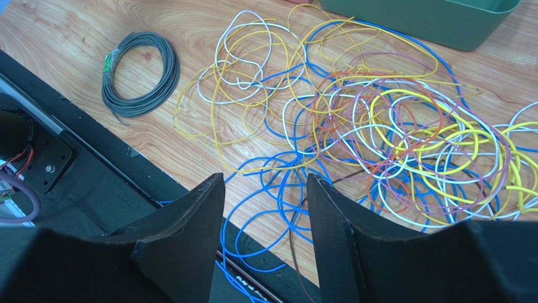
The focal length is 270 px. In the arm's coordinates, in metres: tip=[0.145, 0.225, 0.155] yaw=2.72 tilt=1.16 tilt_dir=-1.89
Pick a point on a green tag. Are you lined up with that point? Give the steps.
Green tag: pixel (107, 58)
Spot straight below the gripper: (298, 202)
Gap right in the picture: about -0.263 m
Gap up in the picture: about 0.205 m
Picture right, in the arm's axes = (cos(yaw), sin(yaw)) = (cos(2.72), sin(2.72)) = (-0.912, 0.409)
Picture up, in the arm's axes = (-sin(yaw), cos(yaw)) = (-0.409, -0.912)
Move = gap right * picture right + gap up * picture up = -0.263 * (-0.912, 0.409) + 0.205 * (-0.409, -0.912) = (0.156, -0.295) m
New position = tip + move = (0.145, 0.225) + (0.156, -0.295) = (0.301, -0.070) m
Length of the move = sqrt(0.156^2 + (-0.295)^2) = 0.334 m
Lined up (within 0.02 m)? 0.334 >= 0.02, so no
